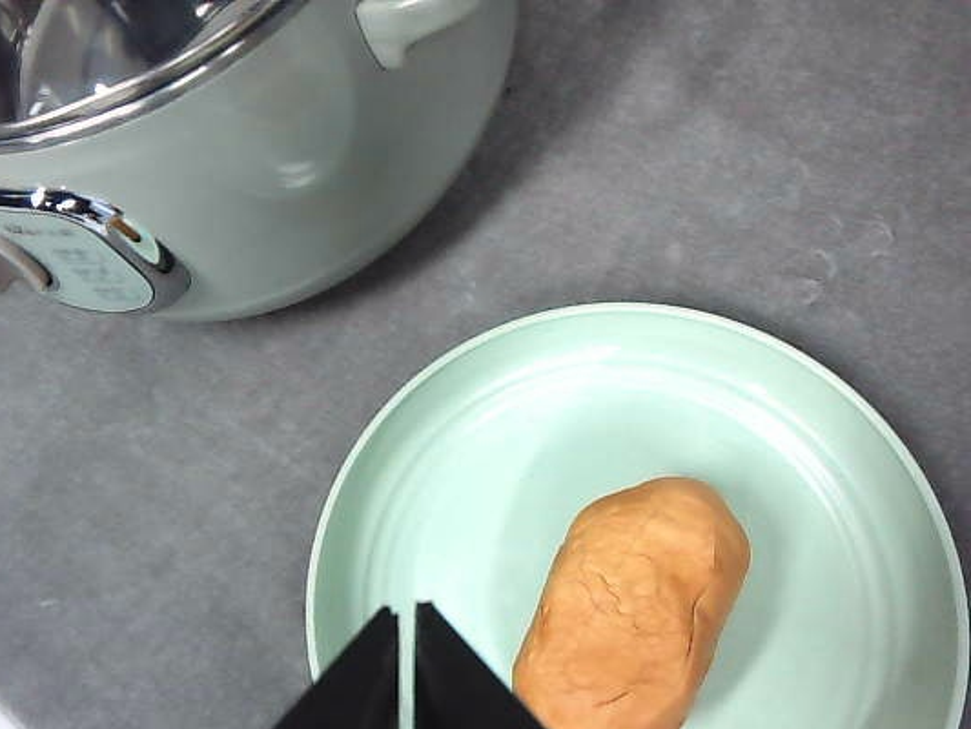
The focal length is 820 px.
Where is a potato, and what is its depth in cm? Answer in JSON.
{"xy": [649, 565], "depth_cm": 22.9}
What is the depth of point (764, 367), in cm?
27.4
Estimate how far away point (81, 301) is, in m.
0.304
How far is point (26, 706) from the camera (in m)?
0.334
